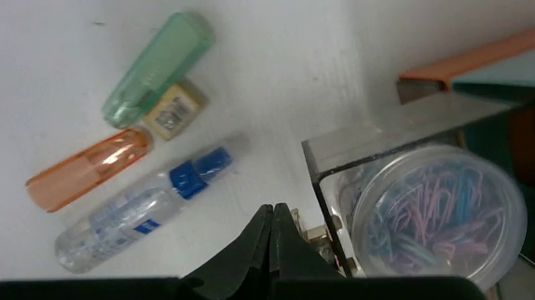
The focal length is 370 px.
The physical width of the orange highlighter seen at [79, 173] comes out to 0.024 meters.
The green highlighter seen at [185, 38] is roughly 0.025 meters across.
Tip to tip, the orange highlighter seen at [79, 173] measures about 0.087 meters.
